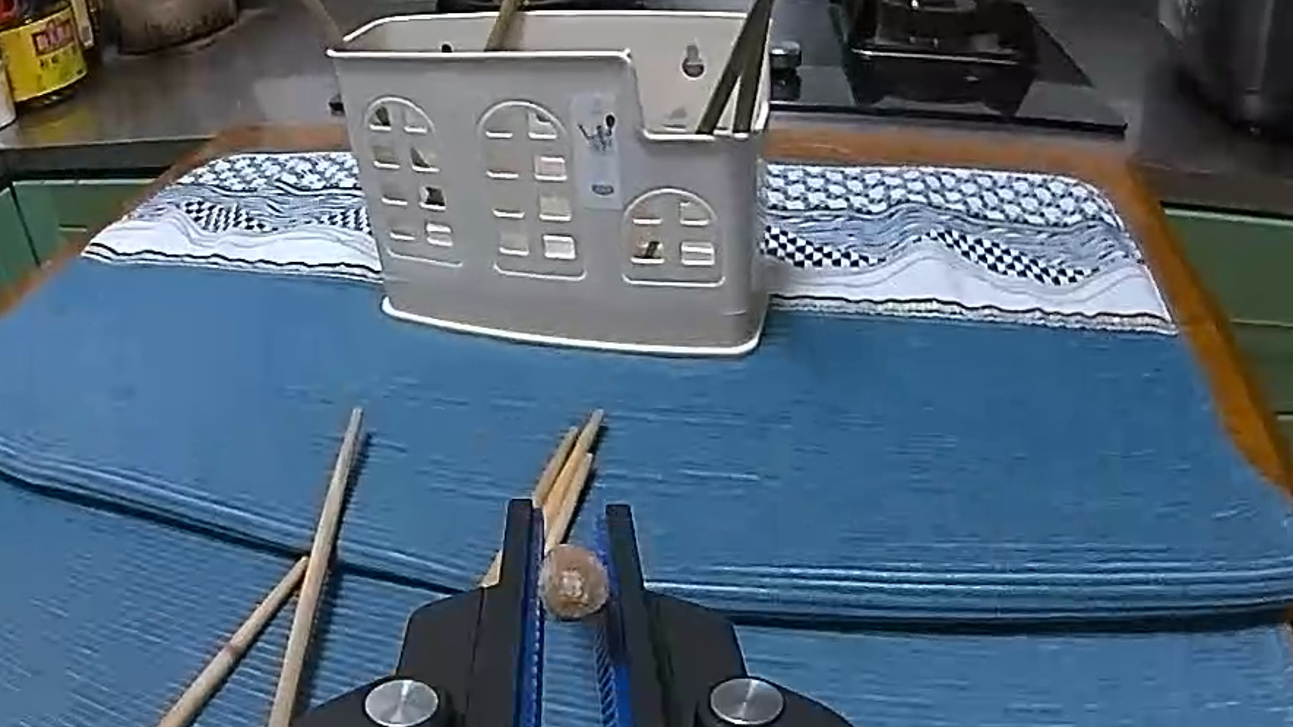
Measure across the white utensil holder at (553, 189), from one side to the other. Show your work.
Real span ~ 15.6 cm
Edges: (549, 12), (549, 343)
Apparent span = 343 - 12 = 331 px
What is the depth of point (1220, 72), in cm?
66.3
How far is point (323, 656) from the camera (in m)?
0.29
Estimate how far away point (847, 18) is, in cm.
87.1
